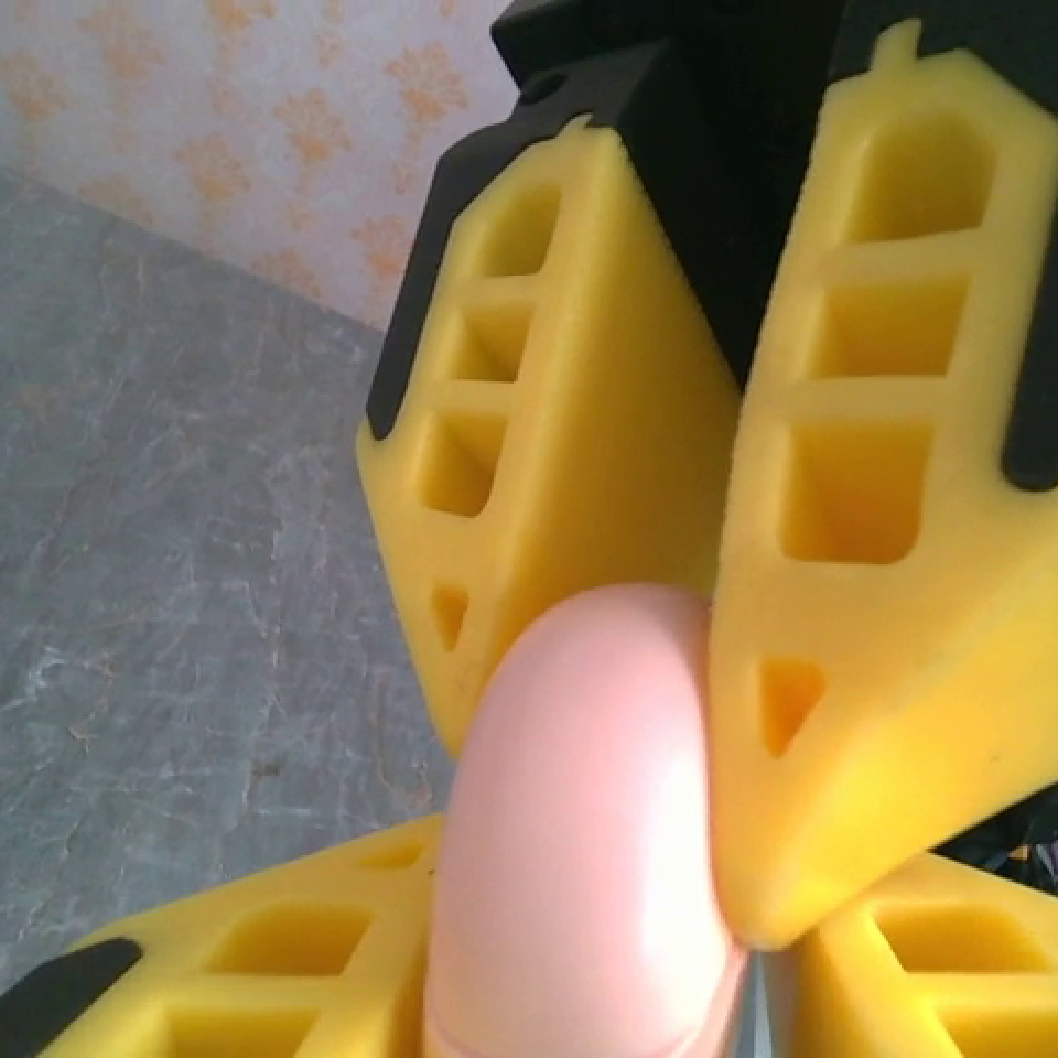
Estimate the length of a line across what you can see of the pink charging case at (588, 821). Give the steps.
Physical span ~ 1.9 cm
Edge pixels: (444, 821), (708, 821)
Span in the image = 708 - 444 = 264 px
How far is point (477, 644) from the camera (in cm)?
7.5
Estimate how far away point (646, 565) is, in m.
0.093
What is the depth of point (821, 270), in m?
0.065
